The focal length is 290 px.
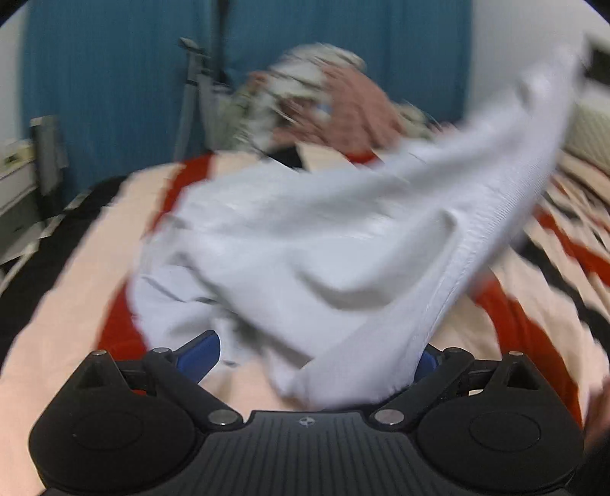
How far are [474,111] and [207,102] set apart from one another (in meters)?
1.854

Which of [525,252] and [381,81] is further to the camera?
[381,81]

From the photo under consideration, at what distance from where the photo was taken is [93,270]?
31.4 cm

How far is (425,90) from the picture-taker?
1619 millimetres

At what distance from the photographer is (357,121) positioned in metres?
1.072

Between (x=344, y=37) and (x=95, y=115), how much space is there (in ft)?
5.030

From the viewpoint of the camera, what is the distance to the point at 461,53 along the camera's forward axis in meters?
1.465

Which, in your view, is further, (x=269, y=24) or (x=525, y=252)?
(x=269, y=24)

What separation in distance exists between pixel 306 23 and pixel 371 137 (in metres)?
0.882

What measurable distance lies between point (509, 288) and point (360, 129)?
95.5cm

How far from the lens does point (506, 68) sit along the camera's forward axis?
3.961ft

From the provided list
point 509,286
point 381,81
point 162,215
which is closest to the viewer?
point 509,286

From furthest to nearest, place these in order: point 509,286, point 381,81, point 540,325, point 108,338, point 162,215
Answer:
point 381,81 > point 162,215 > point 509,286 > point 540,325 > point 108,338

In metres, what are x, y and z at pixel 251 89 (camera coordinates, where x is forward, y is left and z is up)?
(1.162, 0.267, 0.860)

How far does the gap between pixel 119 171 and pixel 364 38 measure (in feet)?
5.543

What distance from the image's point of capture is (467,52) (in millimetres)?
1441

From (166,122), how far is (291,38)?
853mm

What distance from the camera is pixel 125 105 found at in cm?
116.3

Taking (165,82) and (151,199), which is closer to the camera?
(151,199)

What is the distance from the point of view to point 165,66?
1123 mm

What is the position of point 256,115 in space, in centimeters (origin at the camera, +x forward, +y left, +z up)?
(114.7, 22.9, 69.4)

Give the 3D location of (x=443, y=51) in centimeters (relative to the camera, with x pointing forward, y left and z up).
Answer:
(144.3, -98.5, 156.8)

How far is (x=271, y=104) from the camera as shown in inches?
42.97
